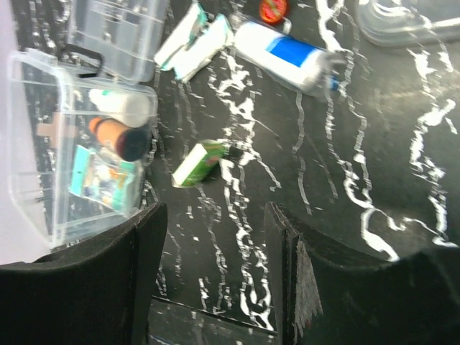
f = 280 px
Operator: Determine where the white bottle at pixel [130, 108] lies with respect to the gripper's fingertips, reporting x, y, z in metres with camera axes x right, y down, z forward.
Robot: (-0.118, -0.101, 0.207)
